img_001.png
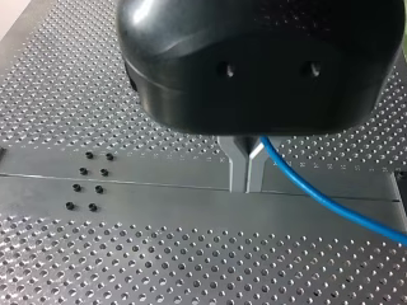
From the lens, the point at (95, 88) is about 69 centimetres away.
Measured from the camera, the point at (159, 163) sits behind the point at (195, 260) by 11 centimetres.
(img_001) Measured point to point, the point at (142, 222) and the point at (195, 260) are 9 centimetres apart.
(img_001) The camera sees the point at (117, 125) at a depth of 63 centimetres.
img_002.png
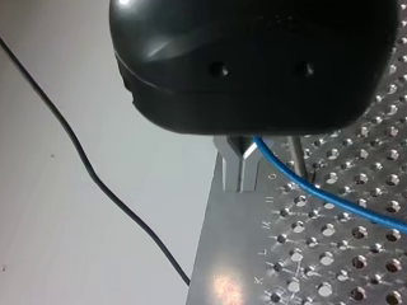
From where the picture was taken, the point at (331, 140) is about 30 centimetres away.
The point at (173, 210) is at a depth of 102 centimetres.
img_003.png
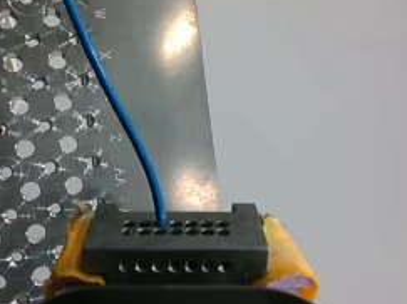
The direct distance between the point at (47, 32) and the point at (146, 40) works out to 5 centimetres.
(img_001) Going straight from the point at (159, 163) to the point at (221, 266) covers 19 centimetres.
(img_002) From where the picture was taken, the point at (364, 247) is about 25 centimetres away.
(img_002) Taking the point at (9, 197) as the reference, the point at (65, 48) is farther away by 28 centimetres.
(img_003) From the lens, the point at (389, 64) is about 30 centimetres away.
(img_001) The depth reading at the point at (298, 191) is 54 centimetres.
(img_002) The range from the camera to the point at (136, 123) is 124 centimetres.
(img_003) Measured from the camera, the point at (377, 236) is 30 centimetres away.
